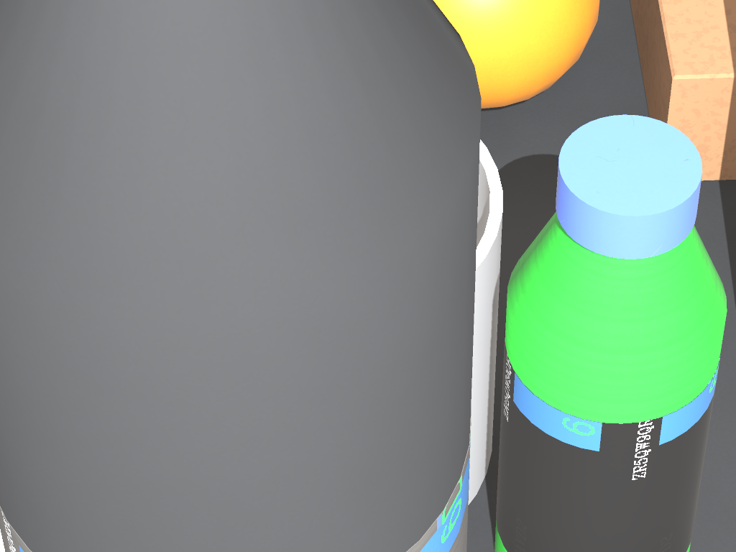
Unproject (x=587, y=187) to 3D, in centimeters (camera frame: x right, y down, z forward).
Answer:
(4.6, -1.8, 47.7)

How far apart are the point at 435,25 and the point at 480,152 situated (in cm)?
20.2

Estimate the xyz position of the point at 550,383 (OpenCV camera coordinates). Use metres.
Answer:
(0.040, 0.024, 0.505)

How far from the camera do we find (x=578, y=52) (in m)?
0.671

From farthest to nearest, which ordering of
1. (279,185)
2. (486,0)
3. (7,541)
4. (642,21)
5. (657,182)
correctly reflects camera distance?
(642,21), (486,0), (657,182), (7,541), (279,185)

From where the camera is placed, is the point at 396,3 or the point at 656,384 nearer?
the point at 396,3

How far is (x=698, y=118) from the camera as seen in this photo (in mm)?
652

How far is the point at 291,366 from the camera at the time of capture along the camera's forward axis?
0.342 meters

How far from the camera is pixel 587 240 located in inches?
18.94

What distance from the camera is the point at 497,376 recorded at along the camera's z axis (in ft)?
2.045

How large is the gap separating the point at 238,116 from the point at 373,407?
0.061 meters

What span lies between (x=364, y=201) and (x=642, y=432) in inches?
7.59

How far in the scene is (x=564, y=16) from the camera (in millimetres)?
655

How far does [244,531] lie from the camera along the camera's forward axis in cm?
36.9

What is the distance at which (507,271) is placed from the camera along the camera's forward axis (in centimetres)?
64.9

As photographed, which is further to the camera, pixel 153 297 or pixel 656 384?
pixel 656 384

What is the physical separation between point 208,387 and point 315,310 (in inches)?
0.82
